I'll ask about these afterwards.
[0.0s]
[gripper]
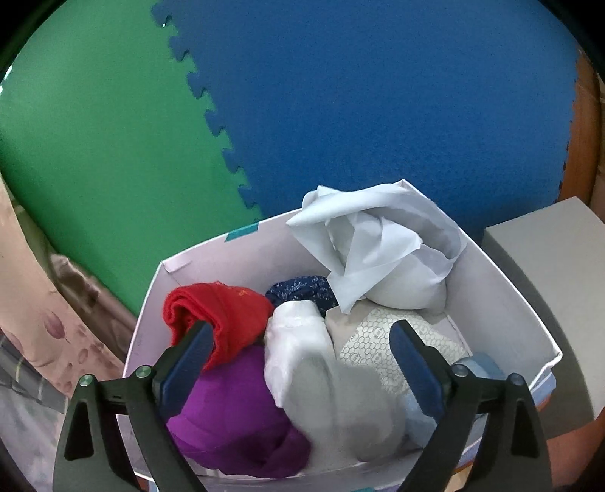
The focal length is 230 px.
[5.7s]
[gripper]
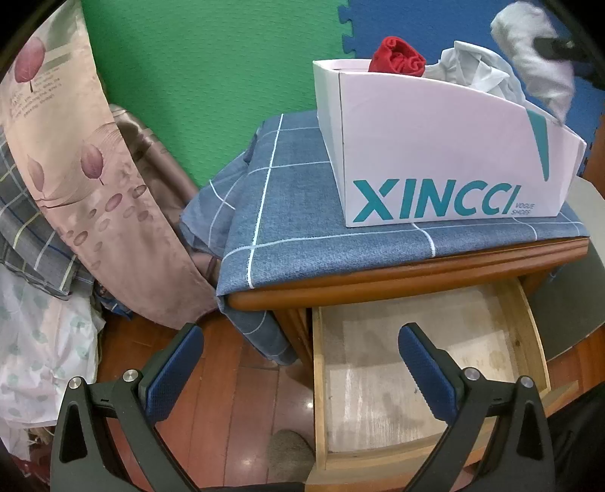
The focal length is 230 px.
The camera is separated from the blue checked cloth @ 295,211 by 20 centimetres.
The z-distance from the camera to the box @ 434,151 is 12 centimetres.
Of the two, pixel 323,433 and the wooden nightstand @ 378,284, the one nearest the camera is the wooden nightstand @ 378,284.
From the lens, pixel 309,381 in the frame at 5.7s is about 53 centimetres away.
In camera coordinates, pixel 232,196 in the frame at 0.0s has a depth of 40 centimetres.
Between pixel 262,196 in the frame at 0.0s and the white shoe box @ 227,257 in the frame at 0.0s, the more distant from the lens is pixel 262,196 in the frame at 0.0s.
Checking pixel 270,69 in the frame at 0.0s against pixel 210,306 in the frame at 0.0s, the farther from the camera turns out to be pixel 270,69 in the frame at 0.0s.
